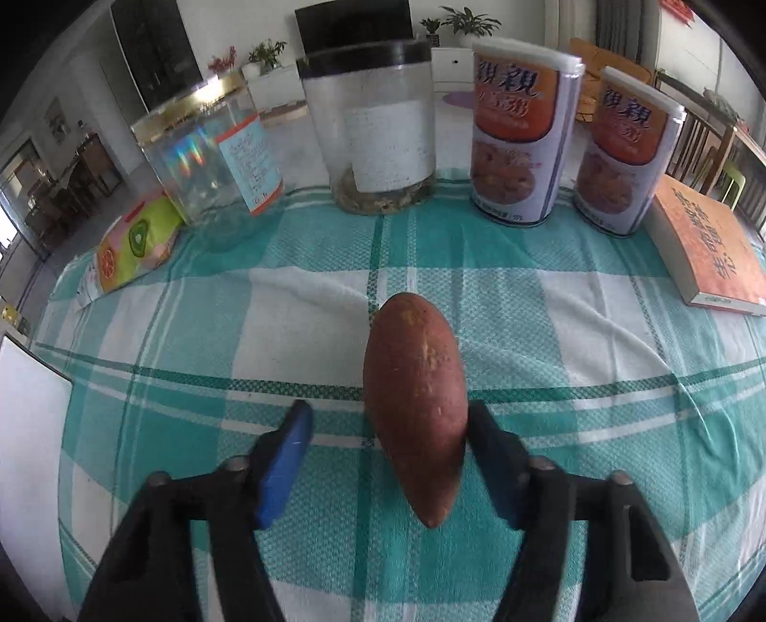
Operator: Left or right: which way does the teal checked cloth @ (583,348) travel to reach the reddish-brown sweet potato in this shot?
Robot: Left.
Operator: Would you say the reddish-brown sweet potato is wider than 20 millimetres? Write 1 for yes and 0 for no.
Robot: 1
